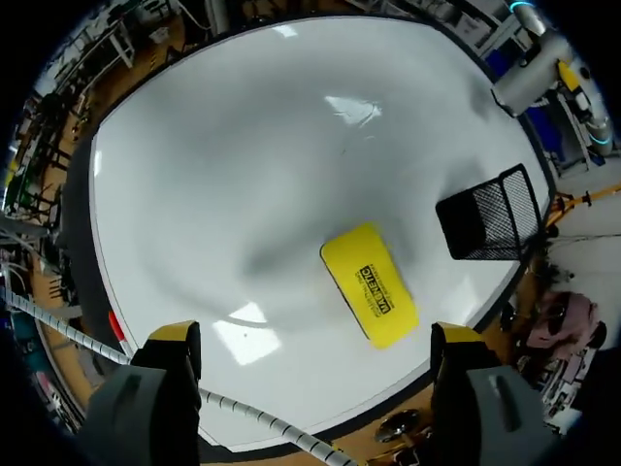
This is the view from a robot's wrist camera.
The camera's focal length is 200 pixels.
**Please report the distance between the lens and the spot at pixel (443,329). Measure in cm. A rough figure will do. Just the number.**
7

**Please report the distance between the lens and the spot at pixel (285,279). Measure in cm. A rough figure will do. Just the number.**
18

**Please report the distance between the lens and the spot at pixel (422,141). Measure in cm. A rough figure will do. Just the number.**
21

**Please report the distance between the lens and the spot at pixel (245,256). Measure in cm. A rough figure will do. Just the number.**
18

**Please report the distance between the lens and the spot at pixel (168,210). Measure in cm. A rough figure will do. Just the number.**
17

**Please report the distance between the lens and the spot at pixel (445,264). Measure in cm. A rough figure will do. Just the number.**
20

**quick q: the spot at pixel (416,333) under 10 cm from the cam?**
No.

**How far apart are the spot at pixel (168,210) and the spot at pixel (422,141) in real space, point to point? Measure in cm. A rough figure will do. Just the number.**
30

